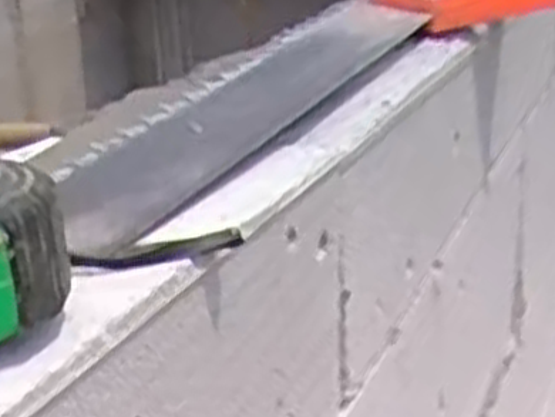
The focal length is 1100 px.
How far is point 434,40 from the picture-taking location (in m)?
0.69

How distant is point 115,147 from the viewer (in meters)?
0.47

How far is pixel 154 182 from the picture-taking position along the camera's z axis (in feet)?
1.40

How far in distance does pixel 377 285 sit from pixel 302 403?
110mm

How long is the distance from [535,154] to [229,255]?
0.66m

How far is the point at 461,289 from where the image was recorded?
0.77m

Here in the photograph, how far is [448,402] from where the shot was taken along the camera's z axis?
76.8 centimetres

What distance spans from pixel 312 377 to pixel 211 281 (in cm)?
14.3

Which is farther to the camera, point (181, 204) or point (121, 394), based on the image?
point (181, 204)

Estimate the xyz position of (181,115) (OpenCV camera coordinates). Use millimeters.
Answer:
(-44, -42, 506)

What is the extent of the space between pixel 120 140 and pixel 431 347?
12.61 inches

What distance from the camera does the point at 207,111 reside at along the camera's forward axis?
1.666ft

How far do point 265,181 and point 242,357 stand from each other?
0.248 feet

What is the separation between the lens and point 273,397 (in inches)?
18.08

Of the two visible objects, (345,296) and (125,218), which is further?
(345,296)

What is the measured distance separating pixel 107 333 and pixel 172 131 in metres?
0.18

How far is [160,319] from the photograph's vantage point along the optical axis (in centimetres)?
35.0

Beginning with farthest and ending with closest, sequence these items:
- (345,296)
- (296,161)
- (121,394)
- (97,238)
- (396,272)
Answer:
1. (396,272)
2. (345,296)
3. (296,161)
4. (97,238)
5. (121,394)

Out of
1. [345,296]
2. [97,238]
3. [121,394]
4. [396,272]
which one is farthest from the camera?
[396,272]

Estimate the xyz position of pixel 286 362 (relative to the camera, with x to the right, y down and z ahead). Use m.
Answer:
(0.004, 0.066, 0.469)

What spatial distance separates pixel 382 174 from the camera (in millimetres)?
566

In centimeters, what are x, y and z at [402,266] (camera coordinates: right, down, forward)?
(7.0, 3.3, 62.5)

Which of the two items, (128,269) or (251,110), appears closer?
(128,269)
